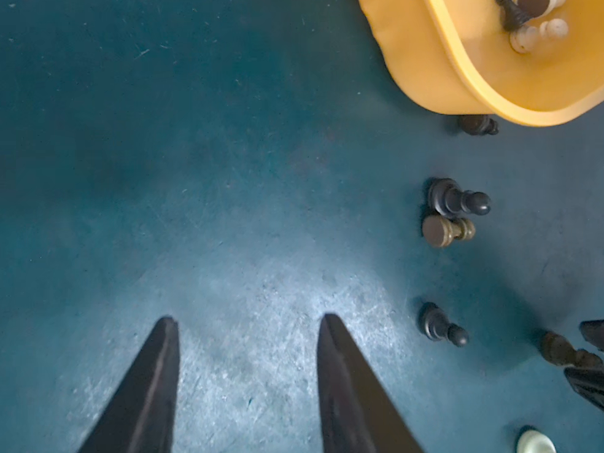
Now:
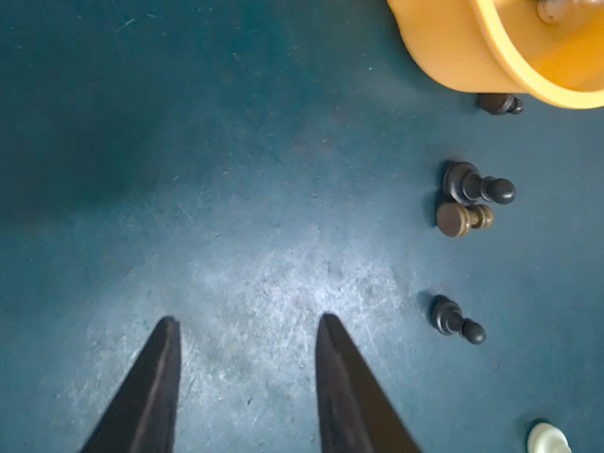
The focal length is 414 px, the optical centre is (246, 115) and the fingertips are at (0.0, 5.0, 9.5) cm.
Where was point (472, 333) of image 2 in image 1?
[457, 337]
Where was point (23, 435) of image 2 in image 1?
[42, 427]
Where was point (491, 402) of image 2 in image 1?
[480, 407]
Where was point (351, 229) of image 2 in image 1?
[343, 239]
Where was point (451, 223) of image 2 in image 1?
[435, 234]
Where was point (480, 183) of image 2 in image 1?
[460, 196]
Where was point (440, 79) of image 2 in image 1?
[419, 102]
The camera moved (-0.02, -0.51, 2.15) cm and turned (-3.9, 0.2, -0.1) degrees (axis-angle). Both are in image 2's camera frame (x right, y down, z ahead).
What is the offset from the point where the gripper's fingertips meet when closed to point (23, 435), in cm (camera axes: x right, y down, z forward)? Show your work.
Match in image 1: (42, 427)
Lens distortion: small
With the camera's turn undone = (42, 427) rotated by (3.9, -0.2, 0.1) degrees = (49, 385)
Parallax in y = 385 - 435 = -50 px
Pixels from centre = 385 - 115 = 270 px
Depth = (focal length × move down - pixels from centre × move ahead) / parallax = (414 × (-0.51) - 270 × 2.15) / (-50) = (-211.14 - 580.5) / (-50) = -791.64 / (-50) = 15.8 cm
Right of the camera ≈ -8.6 cm
Down from the camera ≈ 11.5 cm
Offset = (right, down, depth) - fingertips = (-8.6, 11.5, 15.8) - (0.0, 5.0, 9.5) = (-8.6, 6.5, 6.3) cm
Is that point where the fingertips would close? no
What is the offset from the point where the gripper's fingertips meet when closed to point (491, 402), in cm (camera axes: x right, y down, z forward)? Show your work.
Match in image 1: (480, 407)
Lens distortion: small
With the camera's turn undone = (480, 407) rotated by (3.9, -0.2, 0.1) degrees = (467, 367)
Parallax in y = 367 - 402 = -35 px
Pixels from centre = 367 - 115 = 252 px
Depth = (focal length × move down - pixels from centre × move ahead) / parallax = (414 × (-0.51) - 252 × 2.15) / (-35) = (-211.14 - 541.8) / (-35) = -752.94 / (-35) = 21.5 cm
Right of the camera ≈ 12.8 cm
Down from the camera ≈ 14.0 cm
Offset = (right, down, depth) - fingertips = (12.8, 14.0, 21.5) - (0.0, 5.0, 9.5) = (12.8, 9.0, 12.0) cm
Is that point where the fingertips would close? no
